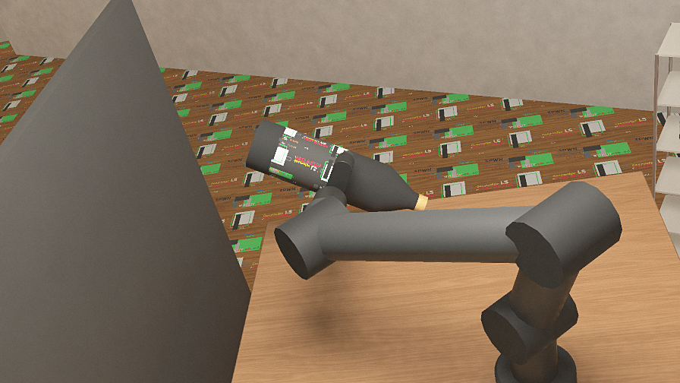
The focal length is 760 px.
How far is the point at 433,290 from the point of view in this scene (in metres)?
1.255

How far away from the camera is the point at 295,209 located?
117.01 inches

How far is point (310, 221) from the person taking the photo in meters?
1.030

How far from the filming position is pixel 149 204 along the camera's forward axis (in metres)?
1.216

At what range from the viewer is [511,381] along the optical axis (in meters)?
1.034

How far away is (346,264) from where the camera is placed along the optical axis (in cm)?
135.7

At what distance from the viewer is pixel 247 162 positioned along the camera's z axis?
1273mm

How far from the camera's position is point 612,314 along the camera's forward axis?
1.131 m

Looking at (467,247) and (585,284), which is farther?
(585,284)

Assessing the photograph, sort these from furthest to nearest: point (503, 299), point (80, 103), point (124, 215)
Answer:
1. point (124, 215)
2. point (80, 103)
3. point (503, 299)

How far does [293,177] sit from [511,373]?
0.476m

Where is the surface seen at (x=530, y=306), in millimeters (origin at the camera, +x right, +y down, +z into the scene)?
(228, 138, 905)

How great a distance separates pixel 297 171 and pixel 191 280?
0.926 ft

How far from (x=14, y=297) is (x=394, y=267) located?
66.2 centimetres

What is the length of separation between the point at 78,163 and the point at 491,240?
21.88 inches

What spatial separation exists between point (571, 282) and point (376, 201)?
46.0 centimetres

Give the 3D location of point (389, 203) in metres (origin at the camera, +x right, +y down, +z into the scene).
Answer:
(0.084, 0.020, 1.273)

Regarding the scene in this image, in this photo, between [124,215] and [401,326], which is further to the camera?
[401,326]

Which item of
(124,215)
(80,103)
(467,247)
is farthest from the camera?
(124,215)

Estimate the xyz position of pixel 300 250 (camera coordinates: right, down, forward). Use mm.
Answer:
(-52, 79, 1011)

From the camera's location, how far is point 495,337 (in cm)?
99.0

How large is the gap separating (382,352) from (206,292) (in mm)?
389

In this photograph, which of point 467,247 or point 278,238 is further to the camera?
point 278,238
